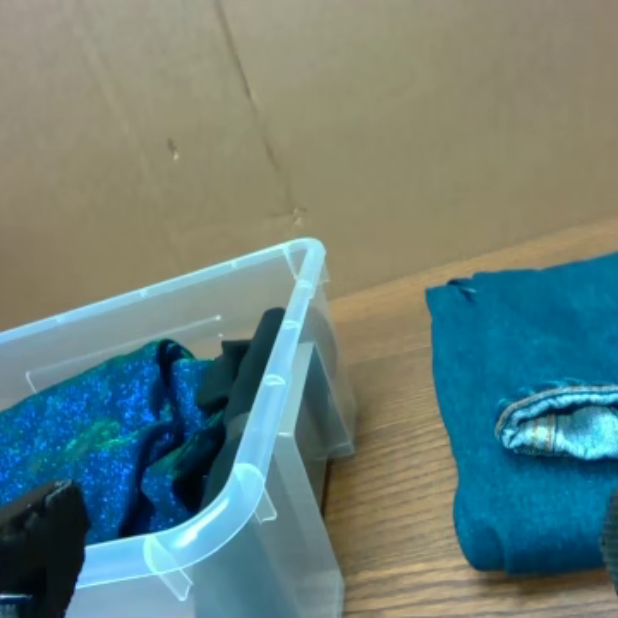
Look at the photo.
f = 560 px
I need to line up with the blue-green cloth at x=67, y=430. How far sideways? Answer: 17 cm to the left
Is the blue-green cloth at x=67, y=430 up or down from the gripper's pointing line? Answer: down
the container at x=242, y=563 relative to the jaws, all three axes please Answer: 3 cm to the left, then 9 cm down, then 6 cm forward
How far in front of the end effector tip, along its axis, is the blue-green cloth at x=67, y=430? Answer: roughly 21 cm
